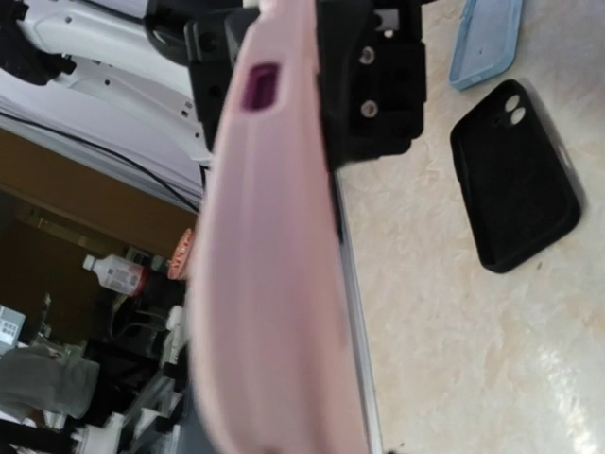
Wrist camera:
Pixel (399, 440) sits 32.1 cm from the camera.
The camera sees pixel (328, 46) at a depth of 14.9 cm.
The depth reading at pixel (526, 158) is 31.6 cm.
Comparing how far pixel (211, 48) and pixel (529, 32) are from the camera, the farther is pixel (529, 32).
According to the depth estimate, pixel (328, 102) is 13.1 cm from the camera.
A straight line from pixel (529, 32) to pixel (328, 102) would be 32.8 cm long.
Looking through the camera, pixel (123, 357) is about 340.3 cm away.
